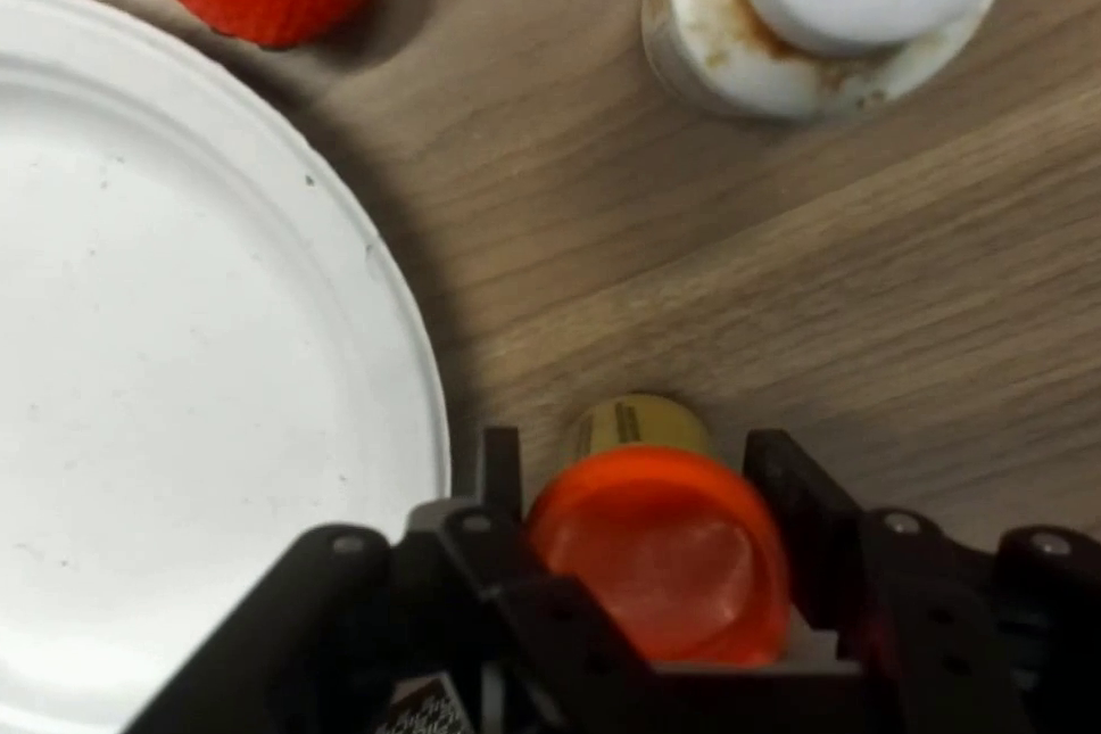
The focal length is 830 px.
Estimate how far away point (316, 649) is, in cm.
9.7
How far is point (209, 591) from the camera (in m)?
0.237
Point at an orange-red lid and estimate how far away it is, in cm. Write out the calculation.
Pixel: (663, 553)
Endpoints: (582, 456), (785, 642)
Size in the image = √((785 − 582)² + (642 − 456)²) = 275 px
Real size ≈ 4.6 cm
Distance from the camera = focal length × real size / size in the image = 830 × 4.6 / 275 = 13.9 cm
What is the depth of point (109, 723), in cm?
24.3
